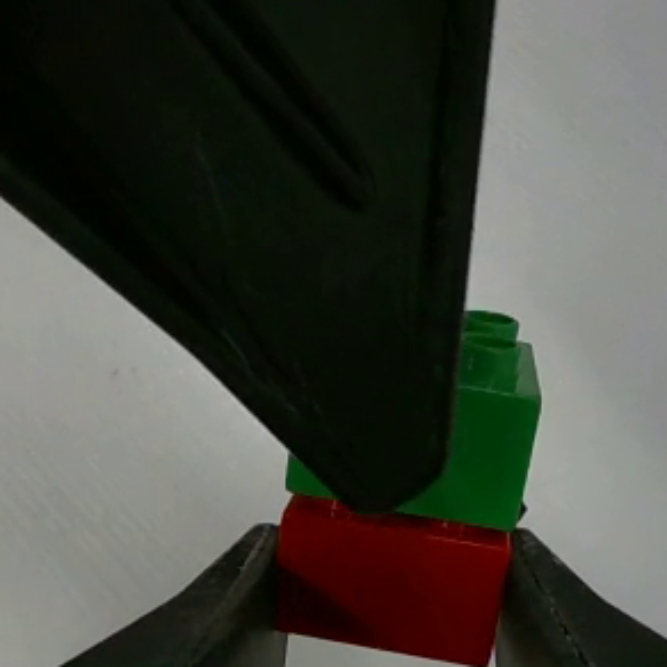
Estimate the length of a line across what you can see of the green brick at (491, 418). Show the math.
Actual size ~ 2.7 cm
Edges: (457, 520), (519, 339)
Size in pixels = sqrt((519 - 457)**2 + (520 - 339)**2) = 191 px
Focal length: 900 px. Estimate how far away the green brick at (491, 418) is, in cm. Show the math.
Distance from the camera = focal length * actual size / size in pixels = 900 * 2.7 / 191 = 12.7 cm
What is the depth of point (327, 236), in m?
0.09
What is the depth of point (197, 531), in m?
0.32
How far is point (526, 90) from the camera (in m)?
0.39
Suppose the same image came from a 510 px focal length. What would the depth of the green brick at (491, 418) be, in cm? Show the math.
Distance from the camera = focal length * actual size / size in pixels = 510 * 2.7 / 191 = 7.2 cm
